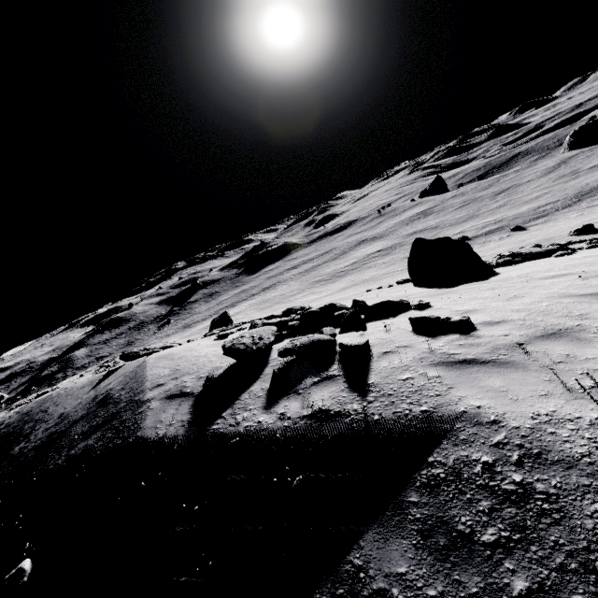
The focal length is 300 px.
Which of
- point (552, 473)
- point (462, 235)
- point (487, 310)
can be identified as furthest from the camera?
point (462, 235)

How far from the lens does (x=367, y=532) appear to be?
3.05 metres

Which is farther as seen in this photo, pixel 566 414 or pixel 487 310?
pixel 487 310

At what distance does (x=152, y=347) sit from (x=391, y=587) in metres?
16.7

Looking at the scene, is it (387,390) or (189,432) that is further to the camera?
(189,432)

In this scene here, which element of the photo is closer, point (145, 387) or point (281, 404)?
point (281, 404)

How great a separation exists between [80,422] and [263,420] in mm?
7277

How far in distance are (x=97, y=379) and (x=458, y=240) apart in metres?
19.4

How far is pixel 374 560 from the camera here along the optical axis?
9.27 ft

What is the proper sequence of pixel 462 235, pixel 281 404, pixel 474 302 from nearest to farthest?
pixel 281 404 < pixel 474 302 < pixel 462 235

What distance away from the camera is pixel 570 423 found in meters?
3.17

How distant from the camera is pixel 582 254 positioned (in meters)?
12.2

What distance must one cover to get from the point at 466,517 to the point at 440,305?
6.44 m

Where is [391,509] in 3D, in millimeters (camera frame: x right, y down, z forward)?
(975, 2209, 3135)

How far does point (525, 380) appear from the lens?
13.2 ft

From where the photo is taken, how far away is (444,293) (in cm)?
998

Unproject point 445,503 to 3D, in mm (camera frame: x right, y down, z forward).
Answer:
(1452, 2027, 2969)

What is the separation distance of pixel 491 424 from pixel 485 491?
31.0 inches

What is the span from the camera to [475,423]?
353 centimetres

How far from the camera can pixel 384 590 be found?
8.54 ft

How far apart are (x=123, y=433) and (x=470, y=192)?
90087 mm

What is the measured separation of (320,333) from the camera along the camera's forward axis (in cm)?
720

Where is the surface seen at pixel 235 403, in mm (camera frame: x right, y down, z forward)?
(-1196, 1976, 5672)
